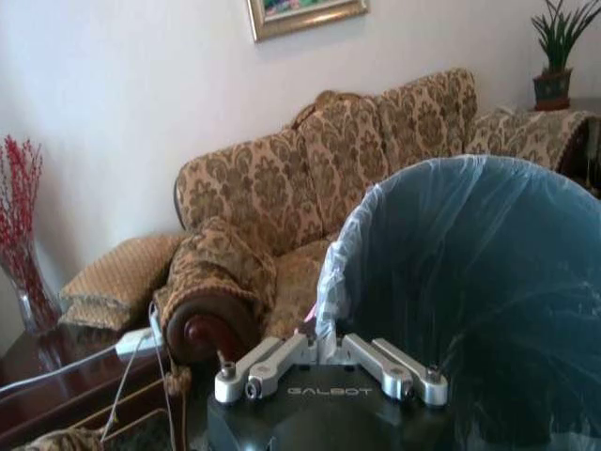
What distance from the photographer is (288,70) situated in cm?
200.7

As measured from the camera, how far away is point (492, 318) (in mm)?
281

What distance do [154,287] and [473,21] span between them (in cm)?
269.0

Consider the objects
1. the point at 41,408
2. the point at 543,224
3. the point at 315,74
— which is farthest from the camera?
the point at 315,74

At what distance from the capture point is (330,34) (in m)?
2.06

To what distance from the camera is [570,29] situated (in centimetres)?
237.3

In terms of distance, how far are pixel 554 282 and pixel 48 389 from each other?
5.294 feet

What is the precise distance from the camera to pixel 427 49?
2315mm

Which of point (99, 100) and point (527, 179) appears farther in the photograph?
point (99, 100)

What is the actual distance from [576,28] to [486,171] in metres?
3.07

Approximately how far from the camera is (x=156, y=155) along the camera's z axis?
1821mm

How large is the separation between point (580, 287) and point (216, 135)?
1.91 meters

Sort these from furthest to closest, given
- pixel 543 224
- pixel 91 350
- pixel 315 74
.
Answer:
pixel 315 74, pixel 91 350, pixel 543 224

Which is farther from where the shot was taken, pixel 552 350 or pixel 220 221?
pixel 220 221

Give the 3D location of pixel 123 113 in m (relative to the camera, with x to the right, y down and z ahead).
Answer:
(-1.035, -0.494, 1.734)

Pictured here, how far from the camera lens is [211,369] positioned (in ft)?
4.02

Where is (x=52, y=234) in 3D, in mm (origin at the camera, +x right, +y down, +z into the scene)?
(-1426, 25, 1712)

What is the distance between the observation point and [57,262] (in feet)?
5.71

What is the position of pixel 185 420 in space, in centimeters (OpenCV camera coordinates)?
(-49.8, 60.0, 126.8)

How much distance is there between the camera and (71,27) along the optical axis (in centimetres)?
159.7

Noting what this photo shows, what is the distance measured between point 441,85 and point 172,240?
185.2cm

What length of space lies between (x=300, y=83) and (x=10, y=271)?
1.76 m

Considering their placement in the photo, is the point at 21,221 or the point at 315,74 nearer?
the point at 21,221
